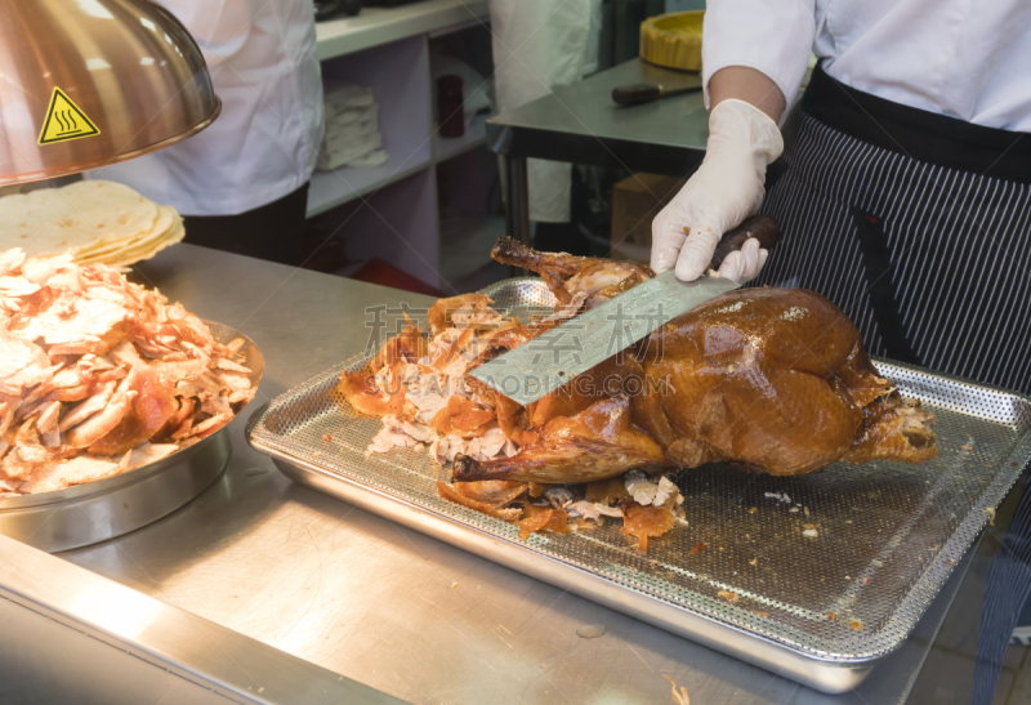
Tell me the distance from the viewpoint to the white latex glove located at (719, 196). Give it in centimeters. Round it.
105 cm

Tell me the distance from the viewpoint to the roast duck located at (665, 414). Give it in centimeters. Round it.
90 cm

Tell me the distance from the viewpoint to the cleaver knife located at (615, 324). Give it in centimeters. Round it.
89 cm

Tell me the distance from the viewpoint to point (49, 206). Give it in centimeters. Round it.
125 cm

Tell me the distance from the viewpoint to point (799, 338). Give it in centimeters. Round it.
90 cm

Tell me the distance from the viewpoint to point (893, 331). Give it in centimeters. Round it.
120 cm

